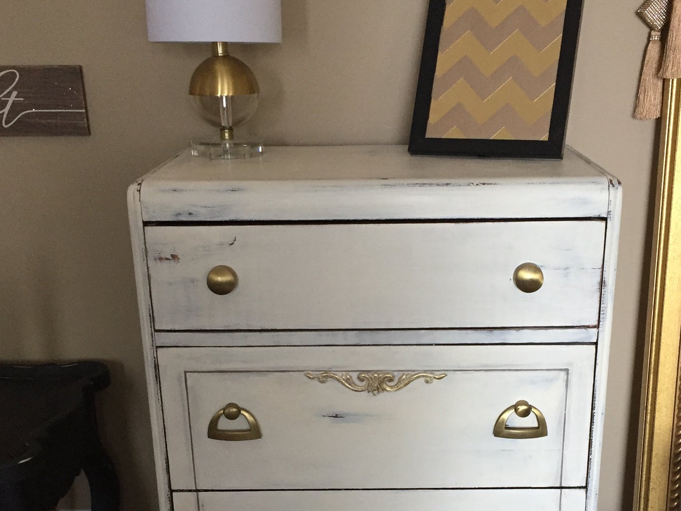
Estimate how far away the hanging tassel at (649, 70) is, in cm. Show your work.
Edge pixels: (659, 32), (643, 119)
True span: about 16.9 cm
Span in pixels = sqrt((659 - 643)^2 + (119 - 32)^2) = 88 px
Focal length: about 870 px
Distance = focal length * true span / span in pixels = 870 * 16.9 / 88 = 167.1 cm
